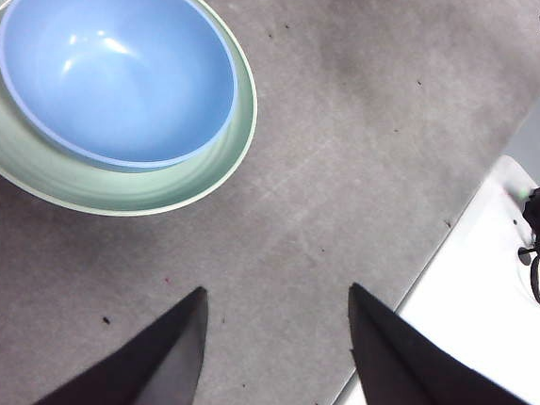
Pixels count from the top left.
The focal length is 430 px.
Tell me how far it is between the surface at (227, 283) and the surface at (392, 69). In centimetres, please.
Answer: 30.3 centimetres
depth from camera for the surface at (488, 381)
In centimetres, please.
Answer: 7.4 centimetres
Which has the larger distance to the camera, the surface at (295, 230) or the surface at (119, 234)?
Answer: the surface at (295, 230)
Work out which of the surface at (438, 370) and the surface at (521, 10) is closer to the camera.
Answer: the surface at (438, 370)
